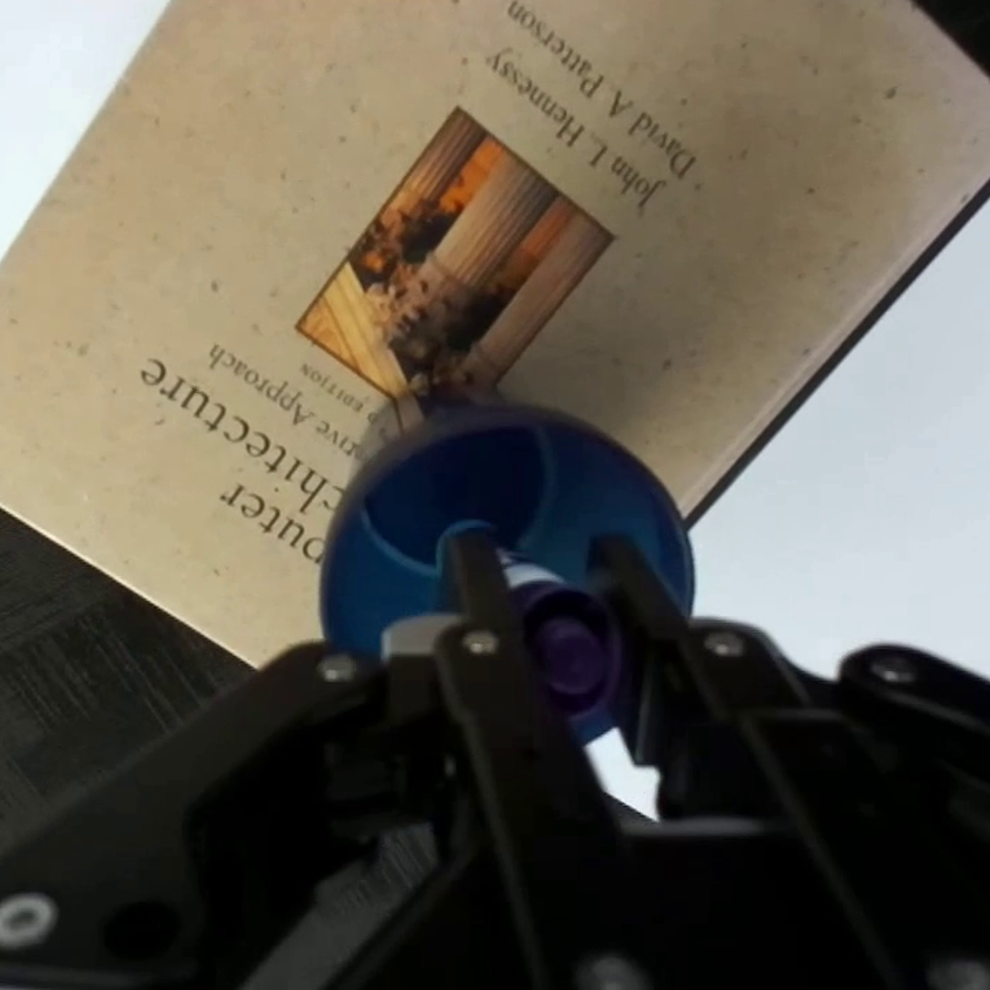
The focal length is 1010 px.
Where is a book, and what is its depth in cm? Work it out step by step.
Position in the image: (580, 204)
Edges: (142, 49), (748, 449)
Size in pixels = √((748 − 142)² + (449 − 49)²) = 726 px
Real size ≈ 18.8 cm
Distance = focal length × real size ÷ size in pixels = 1010 × 18.8 ÷ 726 = 26.2 cm
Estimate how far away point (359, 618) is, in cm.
20.1
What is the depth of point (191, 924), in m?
0.084
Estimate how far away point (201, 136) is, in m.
0.247
